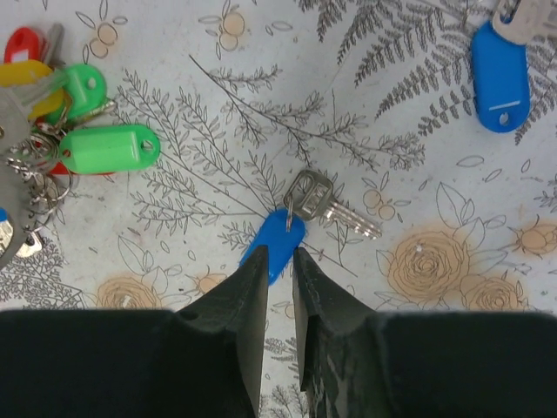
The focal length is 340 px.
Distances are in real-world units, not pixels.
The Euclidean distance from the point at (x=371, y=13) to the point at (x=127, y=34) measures 11.2 cm.
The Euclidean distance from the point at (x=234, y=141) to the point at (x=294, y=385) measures 14.9 cm.
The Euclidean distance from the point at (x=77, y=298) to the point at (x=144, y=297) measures 4.2 cm.
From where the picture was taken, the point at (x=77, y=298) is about 20.1 cm away.
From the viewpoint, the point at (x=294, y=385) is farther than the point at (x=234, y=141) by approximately 3.9 cm.
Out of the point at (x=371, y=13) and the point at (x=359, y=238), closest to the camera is the point at (x=371, y=13).
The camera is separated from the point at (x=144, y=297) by 19.8 cm.
